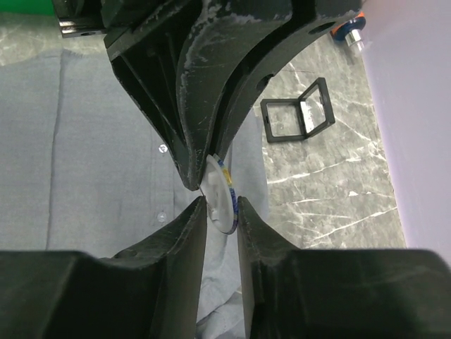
- how far forward along the gripper's pointing direction is the garment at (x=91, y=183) relative to the finger tips
I need it in meters.
- 0.119 metres
- For alignment with the garment, is a rightward move of the end effector required?
- no
